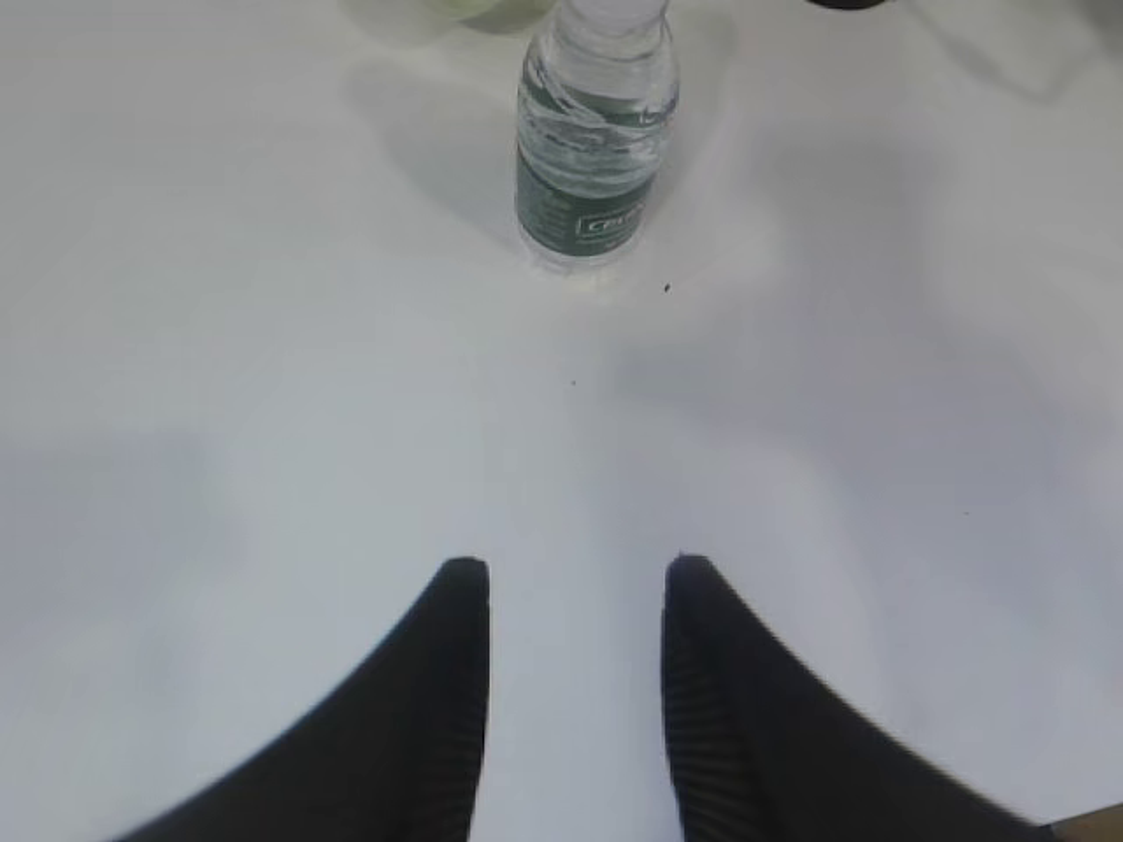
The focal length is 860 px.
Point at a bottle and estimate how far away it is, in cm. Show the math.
Location: (597, 142)
Opposite edges: (516, 127), (668, 130)
Size in pixels = √((668 − 516)² + (130 − 127)²) = 152 px
Real size ≈ 5.7 cm
Distance = focal length × real size / size in pixels = 860 × 5.7 / 152 = 32.2 cm
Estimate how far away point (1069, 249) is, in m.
0.433
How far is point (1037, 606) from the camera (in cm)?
38.3
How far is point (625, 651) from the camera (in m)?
0.368
